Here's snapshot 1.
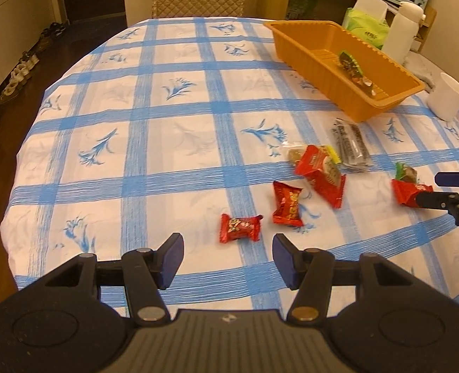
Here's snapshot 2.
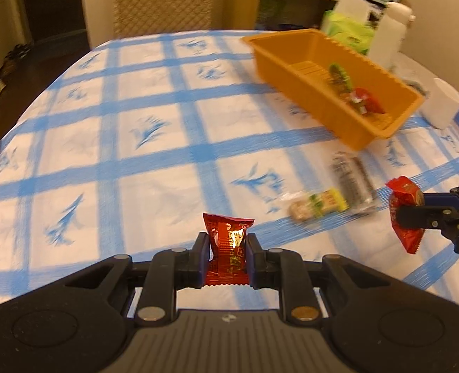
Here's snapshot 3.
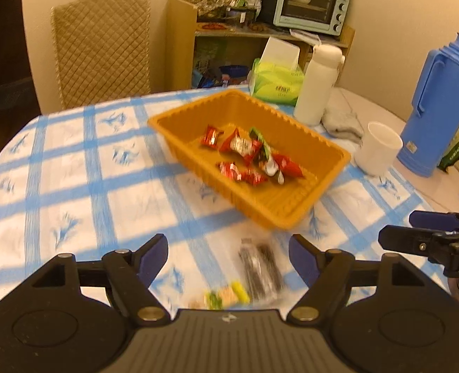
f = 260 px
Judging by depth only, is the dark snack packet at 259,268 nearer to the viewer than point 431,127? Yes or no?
yes
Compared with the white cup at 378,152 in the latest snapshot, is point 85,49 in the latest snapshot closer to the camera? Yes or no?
no
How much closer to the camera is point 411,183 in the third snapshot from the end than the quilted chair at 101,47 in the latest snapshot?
0.622 metres
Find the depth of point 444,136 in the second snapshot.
0.415 metres
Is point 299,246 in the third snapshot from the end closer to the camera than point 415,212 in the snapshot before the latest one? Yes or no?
no
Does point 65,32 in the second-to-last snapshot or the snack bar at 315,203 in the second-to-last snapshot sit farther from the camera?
point 65,32 in the second-to-last snapshot
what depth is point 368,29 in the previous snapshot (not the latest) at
0.508 metres
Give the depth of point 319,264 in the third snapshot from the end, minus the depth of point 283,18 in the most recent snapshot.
-0.967 metres
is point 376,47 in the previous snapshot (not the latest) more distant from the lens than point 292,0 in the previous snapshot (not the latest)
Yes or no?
no
